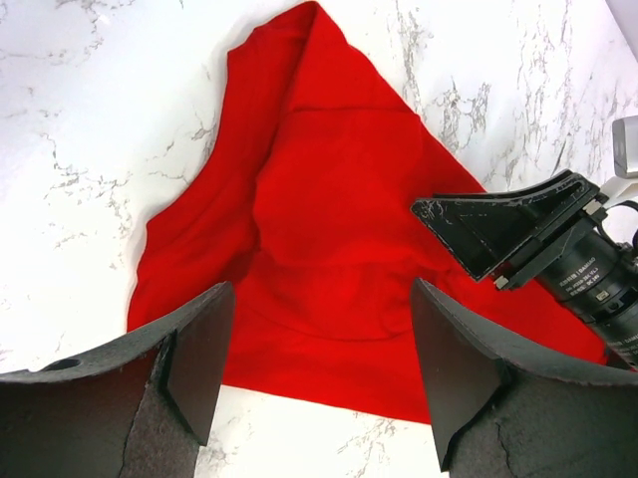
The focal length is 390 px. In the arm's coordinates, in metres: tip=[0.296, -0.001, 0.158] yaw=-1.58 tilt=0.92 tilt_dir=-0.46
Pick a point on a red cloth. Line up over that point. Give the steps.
Red cloth: pixel (295, 214)
Going straight down, the gripper lands at: (223, 255)
Error right in the picture: about 0.049 m
Error up in the picture: about 0.026 m
Picture right, in the arm's axes = (cos(yaw), sin(yaw)) = (cos(-1.58), sin(-1.58)) = (-0.009, -1.000)
Picture up, in the arm's axes = (-sin(yaw), cos(yaw)) = (1.000, -0.009)
Move = error right * picture right + error up * picture up = 0.049 * (-0.009, -1.000) + 0.026 * (1.000, -0.009) = (0.026, -0.049) m
Target = tip + move = (0.296, -0.001) + (0.026, -0.049) = (0.322, -0.050) m
Distance to move = sqrt(0.026^2 + (-0.049)^2) = 0.055 m
Lined up already (within 0.02 m)? 0.055 >= 0.02, so no
